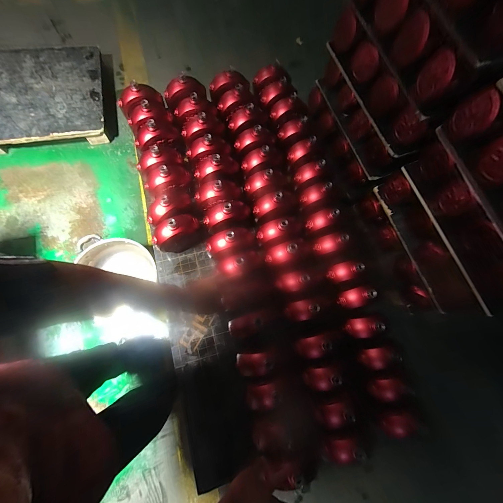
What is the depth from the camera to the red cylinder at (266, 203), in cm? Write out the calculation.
Opposite edges: (252, 211), (283, 194)
True span across the line of sight ≈ 10.6 cm
Span in pixels = √((283 − 252)² + (211 − 194)²) = 35 px
Focal length ≈ 240 px
Distance from the camera = focal length × true span ÷ span in pixels = 240 × 10.6 ÷ 35 = 72.7 cm
